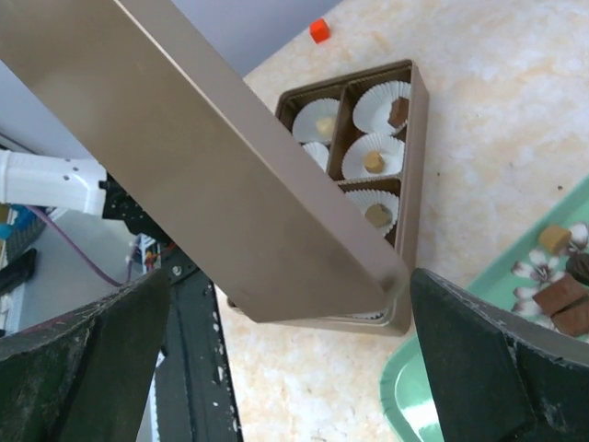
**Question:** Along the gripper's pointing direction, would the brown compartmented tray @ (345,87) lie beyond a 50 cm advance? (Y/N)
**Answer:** N.

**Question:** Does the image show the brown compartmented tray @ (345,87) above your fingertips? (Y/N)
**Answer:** Y.

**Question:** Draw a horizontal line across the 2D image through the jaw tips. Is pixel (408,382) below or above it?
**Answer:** Below.

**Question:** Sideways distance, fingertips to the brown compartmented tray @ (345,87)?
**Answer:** Right: 6.4 cm.

